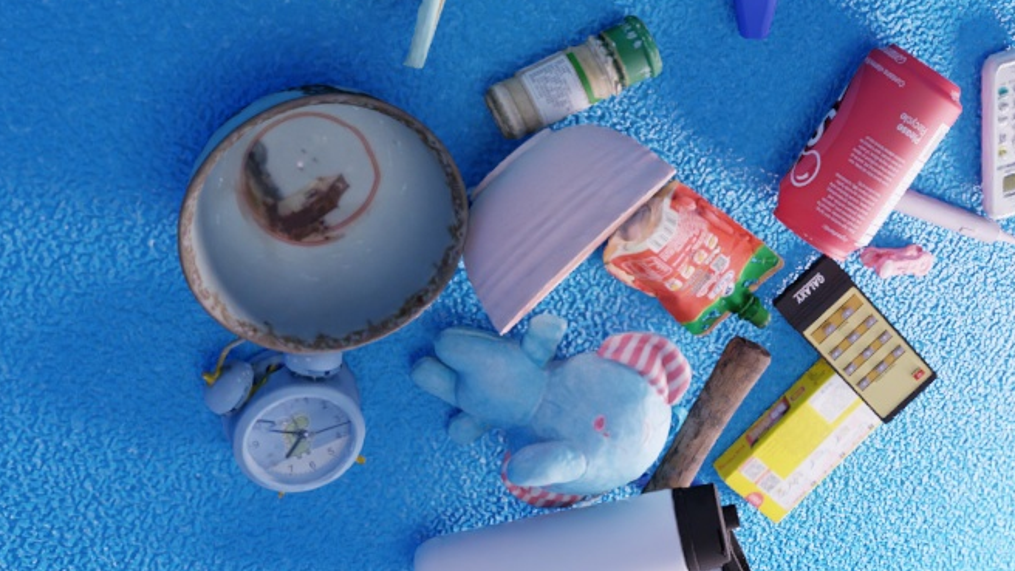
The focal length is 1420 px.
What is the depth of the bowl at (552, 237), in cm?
87.8
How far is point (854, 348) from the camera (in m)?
1.062
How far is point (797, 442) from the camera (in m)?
1.102
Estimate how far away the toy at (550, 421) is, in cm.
95.5
